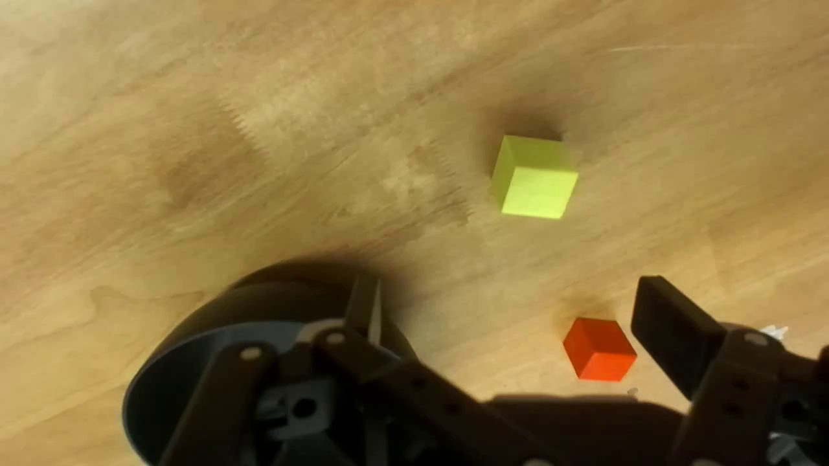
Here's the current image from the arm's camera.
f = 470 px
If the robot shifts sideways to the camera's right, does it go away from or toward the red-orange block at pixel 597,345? toward
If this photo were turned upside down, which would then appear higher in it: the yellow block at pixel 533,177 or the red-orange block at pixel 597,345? the red-orange block
